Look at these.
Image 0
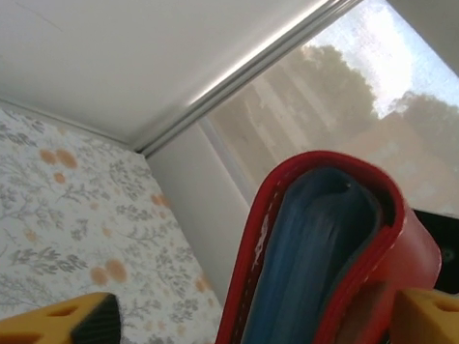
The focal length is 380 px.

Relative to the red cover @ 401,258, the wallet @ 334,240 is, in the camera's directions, 0.018 m to the left, 0.005 m up and 0.004 m back.
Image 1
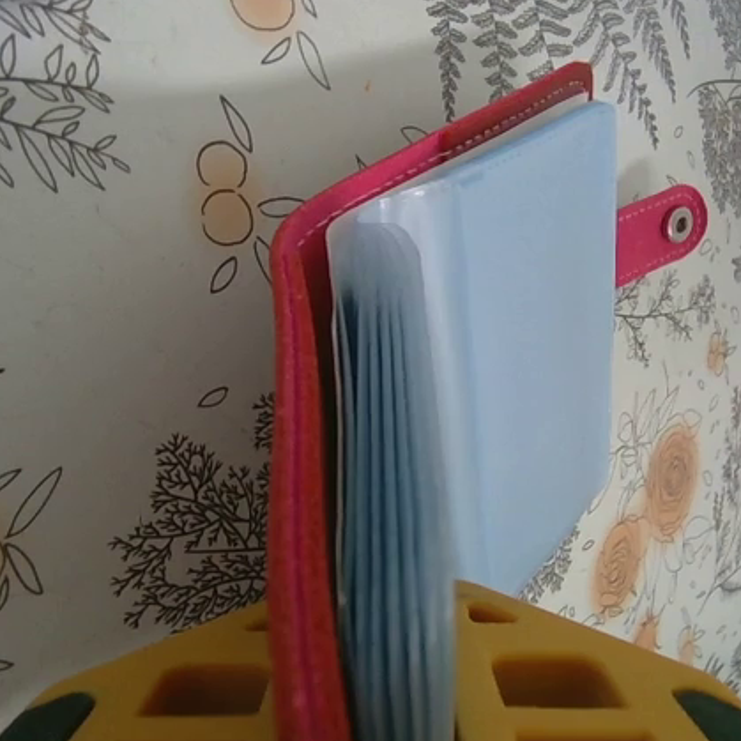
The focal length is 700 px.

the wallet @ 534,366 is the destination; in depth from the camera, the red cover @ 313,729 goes farther
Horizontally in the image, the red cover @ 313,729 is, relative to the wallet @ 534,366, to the left.
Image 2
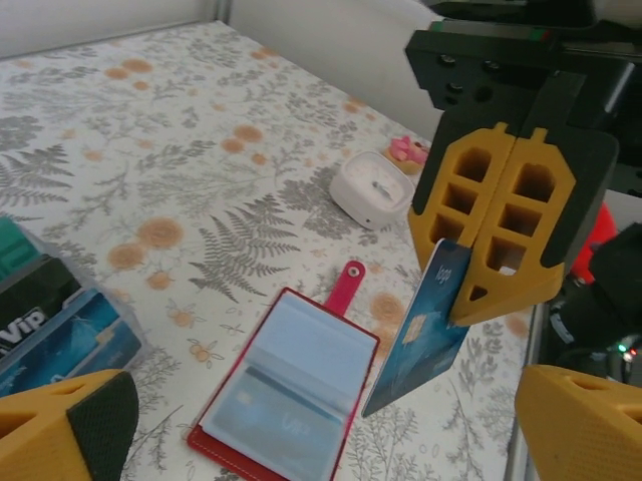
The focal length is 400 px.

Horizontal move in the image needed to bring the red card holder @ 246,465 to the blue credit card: right.
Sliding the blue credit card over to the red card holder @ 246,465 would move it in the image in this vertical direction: down.
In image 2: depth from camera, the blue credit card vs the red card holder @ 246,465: closer
